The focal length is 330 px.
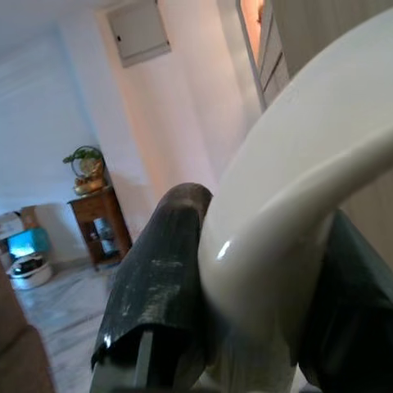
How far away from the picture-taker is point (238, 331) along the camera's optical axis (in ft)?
0.203

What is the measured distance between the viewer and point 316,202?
61mm

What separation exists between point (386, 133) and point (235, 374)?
0.054 meters

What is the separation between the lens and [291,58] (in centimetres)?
76.6

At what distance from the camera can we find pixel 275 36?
843 millimetres

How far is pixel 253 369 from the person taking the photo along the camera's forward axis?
67mm

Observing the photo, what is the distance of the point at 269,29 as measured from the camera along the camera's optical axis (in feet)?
2.972

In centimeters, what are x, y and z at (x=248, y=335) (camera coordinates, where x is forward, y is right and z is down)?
(6.2, 1.0, 2.6)

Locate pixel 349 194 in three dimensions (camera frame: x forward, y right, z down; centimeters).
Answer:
(6.5, 2.9, 0.0)

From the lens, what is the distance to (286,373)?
0.069 metres

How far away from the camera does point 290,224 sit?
0.062m

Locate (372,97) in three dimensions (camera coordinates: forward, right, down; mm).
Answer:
(58, 31, -17)

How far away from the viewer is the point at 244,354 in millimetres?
65
